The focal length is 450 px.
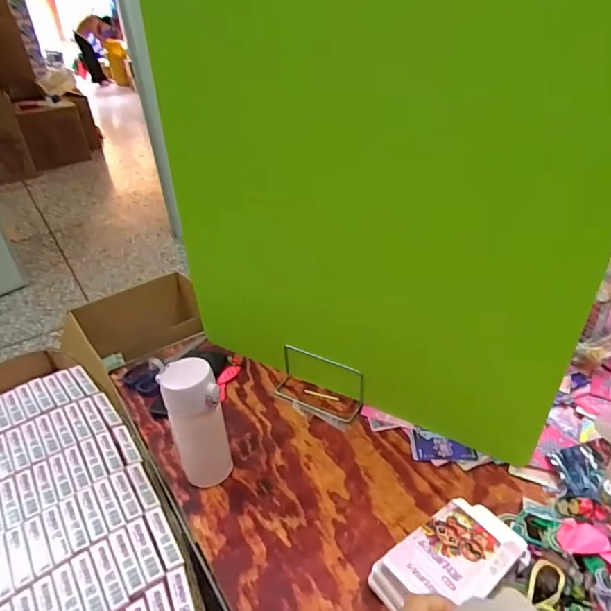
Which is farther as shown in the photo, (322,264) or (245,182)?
(322,264)

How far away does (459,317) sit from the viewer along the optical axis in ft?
3.17

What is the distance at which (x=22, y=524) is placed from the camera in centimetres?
58.4

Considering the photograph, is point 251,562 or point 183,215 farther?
point 183,215

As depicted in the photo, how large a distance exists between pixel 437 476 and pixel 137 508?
413 mm

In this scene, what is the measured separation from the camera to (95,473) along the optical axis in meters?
0.65

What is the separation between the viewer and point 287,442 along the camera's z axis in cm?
68.6

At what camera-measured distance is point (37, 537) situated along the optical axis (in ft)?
1.86

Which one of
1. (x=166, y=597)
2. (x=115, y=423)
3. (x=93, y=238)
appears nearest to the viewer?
(x=166, y=597)

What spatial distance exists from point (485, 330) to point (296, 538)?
2.049 feet

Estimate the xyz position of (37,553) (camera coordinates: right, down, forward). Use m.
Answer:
(-0.331, 0.307, 0.548)

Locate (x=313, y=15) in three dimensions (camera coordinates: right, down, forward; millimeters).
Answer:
(15, -567, 904)

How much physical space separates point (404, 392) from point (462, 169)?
0.51 meters

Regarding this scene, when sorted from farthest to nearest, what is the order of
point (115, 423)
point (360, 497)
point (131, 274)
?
point (131, 274), point (115, 423), point (360, 497)

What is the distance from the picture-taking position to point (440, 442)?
26.18 inches

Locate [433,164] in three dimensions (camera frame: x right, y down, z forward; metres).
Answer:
(0.286, -0.314, 1.011)

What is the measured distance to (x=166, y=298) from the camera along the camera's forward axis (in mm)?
1420

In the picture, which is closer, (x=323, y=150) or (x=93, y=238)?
(x=323, y=150)

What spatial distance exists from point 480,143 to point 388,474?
756mm

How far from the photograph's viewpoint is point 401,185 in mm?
993

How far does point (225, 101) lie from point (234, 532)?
689 millimetres

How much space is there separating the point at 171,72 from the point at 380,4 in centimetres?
50.2

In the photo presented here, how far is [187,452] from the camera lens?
1.893 feet
